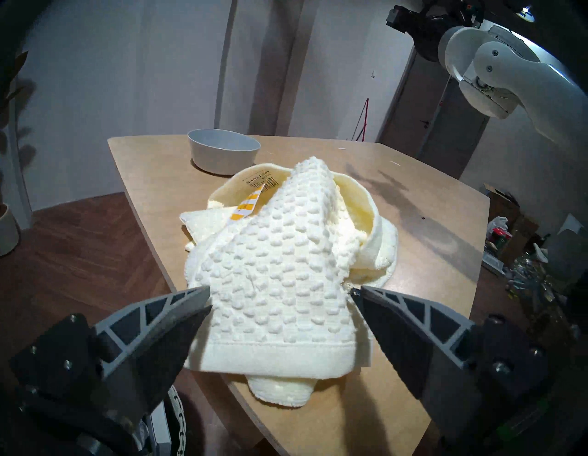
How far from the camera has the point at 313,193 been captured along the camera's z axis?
0.501 feet

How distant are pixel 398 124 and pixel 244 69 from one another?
3.08 meters

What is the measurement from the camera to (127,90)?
1.20 metres

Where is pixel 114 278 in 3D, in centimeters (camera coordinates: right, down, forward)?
(-81.2, 24.3, 94.1)

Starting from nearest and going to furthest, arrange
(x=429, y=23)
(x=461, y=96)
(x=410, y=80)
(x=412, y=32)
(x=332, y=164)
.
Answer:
(x=429, y=23) < (x=412, y=32) < (x=332, y=164) < (x=461, y=96) < (x=410, y=80)

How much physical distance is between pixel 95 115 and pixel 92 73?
0.26 meters

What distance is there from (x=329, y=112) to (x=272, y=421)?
2715 mm

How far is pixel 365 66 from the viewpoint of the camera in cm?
266.9

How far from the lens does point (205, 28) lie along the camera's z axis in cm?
115.9

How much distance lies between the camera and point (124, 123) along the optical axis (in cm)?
130.4

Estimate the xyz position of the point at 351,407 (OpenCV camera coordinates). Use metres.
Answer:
(0.038, 0.112, 0.122)

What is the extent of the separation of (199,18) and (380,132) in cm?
360.3

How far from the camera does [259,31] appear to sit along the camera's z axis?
1.56 m

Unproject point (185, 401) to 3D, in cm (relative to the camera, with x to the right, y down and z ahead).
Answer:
(-35.1, 59.0, 65.5)

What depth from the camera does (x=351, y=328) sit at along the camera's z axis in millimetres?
116

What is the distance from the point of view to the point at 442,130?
10.644 ft

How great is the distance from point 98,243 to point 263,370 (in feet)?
4.59

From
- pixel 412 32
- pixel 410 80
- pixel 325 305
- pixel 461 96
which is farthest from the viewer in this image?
pixel 410 80

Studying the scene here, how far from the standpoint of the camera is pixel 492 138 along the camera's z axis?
2.84 m

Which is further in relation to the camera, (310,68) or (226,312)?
(310,68)

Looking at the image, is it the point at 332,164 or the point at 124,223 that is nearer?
the point at 332,164

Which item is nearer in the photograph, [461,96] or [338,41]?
[338,41]

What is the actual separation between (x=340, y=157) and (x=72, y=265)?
1.30 meters
